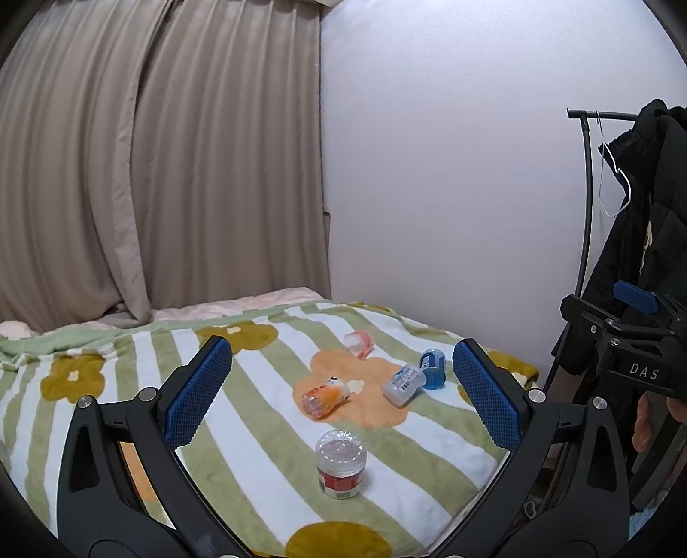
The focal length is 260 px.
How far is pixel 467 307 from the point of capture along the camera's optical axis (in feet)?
2.730

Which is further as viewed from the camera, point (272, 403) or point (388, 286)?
point (388, 286)

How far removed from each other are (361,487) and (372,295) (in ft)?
3.008

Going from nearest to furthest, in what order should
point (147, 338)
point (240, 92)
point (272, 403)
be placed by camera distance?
point (272, 403), point (147, 338), point (240, 92)

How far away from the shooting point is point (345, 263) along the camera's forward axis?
1292 mm

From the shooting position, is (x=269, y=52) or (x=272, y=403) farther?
(x=269, y=52)

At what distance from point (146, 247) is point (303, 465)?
1.026 metres

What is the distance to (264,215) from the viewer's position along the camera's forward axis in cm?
123.5

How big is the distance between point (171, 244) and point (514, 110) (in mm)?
1386

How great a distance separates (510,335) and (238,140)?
1.364 m

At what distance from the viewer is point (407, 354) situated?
659 mm

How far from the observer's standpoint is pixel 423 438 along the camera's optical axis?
372mm

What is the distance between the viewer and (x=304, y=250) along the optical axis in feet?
4.527

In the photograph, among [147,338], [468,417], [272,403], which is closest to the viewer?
[468,417]

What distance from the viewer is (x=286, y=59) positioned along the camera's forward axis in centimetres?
112.1

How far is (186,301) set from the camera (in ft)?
3.440

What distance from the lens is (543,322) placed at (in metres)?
0.626

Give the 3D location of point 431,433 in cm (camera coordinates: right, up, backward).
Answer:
(15.7, -29.6, -38.3)

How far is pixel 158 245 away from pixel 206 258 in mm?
236

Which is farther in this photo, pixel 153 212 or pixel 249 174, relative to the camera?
pixel 249 174

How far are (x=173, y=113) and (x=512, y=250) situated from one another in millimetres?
1414

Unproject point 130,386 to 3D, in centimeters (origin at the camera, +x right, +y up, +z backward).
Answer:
(-52.5, -29.8, -44.3)

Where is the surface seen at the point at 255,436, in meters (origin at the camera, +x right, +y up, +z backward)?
(-0.156, -0.303, -0.381)
